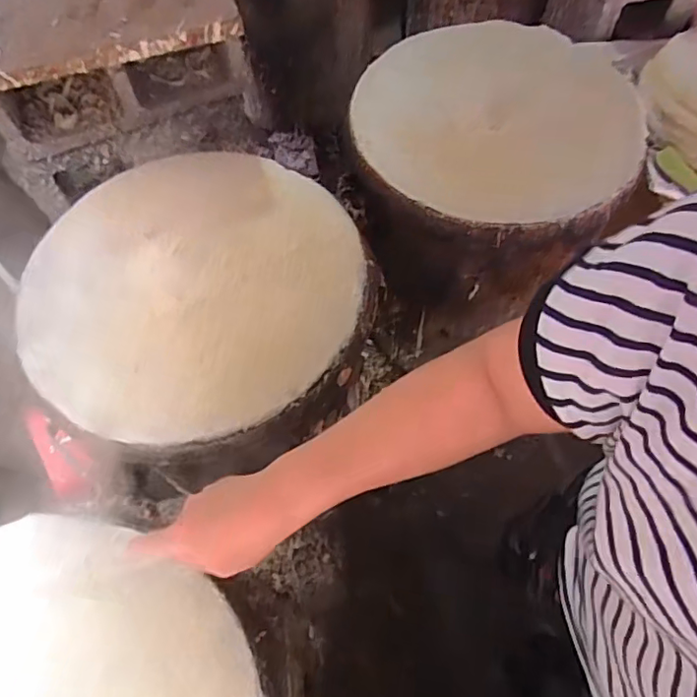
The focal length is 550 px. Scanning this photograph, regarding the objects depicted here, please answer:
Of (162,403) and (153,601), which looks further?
(162,403)

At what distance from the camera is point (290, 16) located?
1.180 m

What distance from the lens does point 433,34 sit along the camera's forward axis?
30.51 inches

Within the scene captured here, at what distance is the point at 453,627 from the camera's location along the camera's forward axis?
113.1 cm

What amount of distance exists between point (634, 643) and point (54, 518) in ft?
1.552

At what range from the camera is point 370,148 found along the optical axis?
67.7 cm

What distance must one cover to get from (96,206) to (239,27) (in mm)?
271

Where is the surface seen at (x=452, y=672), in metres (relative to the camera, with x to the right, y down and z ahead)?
(0.206, 0.643, 1.097)

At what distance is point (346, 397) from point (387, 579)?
640mm

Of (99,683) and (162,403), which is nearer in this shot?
(99,683)

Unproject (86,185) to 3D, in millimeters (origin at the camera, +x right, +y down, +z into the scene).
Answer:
(-500, -311, 1044)

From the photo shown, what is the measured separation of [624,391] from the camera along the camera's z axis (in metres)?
0.283

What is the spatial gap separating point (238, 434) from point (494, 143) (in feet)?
1.537

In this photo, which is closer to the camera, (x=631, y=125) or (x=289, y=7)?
(x=631, y=125)

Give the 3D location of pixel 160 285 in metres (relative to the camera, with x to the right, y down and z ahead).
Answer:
(-0.203, -0.068, 0.593)

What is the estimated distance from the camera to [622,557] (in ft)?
1.022

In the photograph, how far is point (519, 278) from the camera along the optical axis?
29.27 inches

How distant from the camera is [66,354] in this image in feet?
1.874

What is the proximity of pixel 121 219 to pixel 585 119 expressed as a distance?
61.3cm

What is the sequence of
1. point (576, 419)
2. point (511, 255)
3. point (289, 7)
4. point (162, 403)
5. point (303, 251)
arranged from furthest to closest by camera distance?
point (289, 7)
point (511, 255)
point (303, 251)
point (162, 403)
point (576, 419)

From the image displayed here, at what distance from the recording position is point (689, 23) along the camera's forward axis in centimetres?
108.4

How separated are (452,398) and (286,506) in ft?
0.468

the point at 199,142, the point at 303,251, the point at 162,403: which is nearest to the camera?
the point at 162,403
